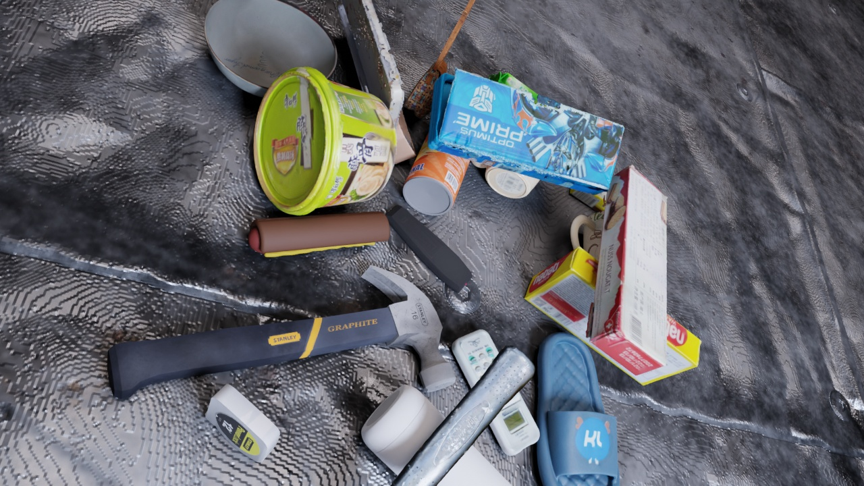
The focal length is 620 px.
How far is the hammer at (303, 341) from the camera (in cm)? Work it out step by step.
Opposite edges: (108, 350), (439, 341)
Physical size parallel to the image plane ≈ 31.1 cm
Apparent size = sqrt((439 - 108)^2 + (350 - 341)^2) = 331 px
Depth = focal length * physical size / apparent size = 620 * 31.1 / 331 = 58.3 cm
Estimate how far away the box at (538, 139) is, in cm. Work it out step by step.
Opposite edges: (431, 105), (617, 157)
Physical size parallel to the image plane ≈ 23.2 cm
Apparent size = sqrt((617 - 431)^2 + (157 - 105)^2) = 193 px
Depth = focal length * physical size / apparent size = 620 * 23.2 / 193 = 74.5 cm
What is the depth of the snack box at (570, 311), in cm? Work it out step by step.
Opposite edges: (546, 267), (685, 371)
Physical size parallel to the image plane ≈ 21.2 cm
Apparent size = sqrt((685 - 546)^2 + (371 - 267)^2) = 174 px
Depth = focal length * physical size / apparent size = 620 * 21.2 / 174 = 75.5 cm
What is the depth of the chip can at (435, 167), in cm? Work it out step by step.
Opposite edges: (452, 75), (412, 208)
Physical size parallel to the image plane ≈ 17.6 cm
Apparent size = sqrt((452 - 412)^2 + (208 - 75)^2) = 139 px
Depth = focal length * physical size / apparent size = 620 * 17.6 / 139 = 78.5 cm
